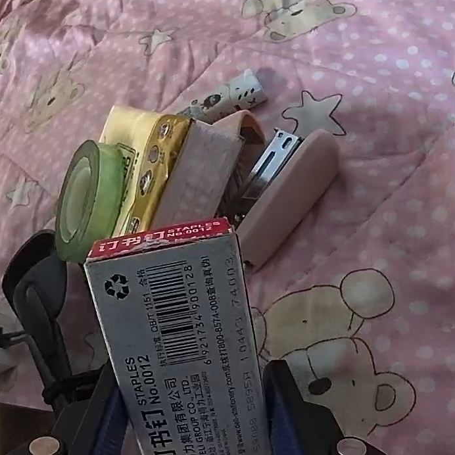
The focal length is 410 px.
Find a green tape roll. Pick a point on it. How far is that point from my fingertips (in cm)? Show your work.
Where the fingertips would meet: at (196, 376), depth ≈ 12.9 cm
Green tape roll: at (94, 183), depth ≈ 13.6 cm
Ahead = object depth − fingertip depth = 13.6 − 12.9 = 0.7 cm
Right of the fingertips ≈ -3.5 cm
Down from the fingertips ≈ -6.5 cm
Distance = √(ahead² + right² + down²) = √(0.7² + (-3.5)² + (-6.5)²) = 7.4 cm
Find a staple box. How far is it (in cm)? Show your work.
Pixel: (167, 290)
Opposite edges: (111, 362), (253, 335)
Size in pixels = √((253 − 111)² + (362 − 335)²) = 145 px
Actual size ≈ 3.7 cm
Distance from the camera = focal length × actual size / size in pixels = 410 × 3.7 / 145 = 10.5 cm
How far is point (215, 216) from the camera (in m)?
0.131
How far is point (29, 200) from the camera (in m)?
0.231
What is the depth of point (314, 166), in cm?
13.6
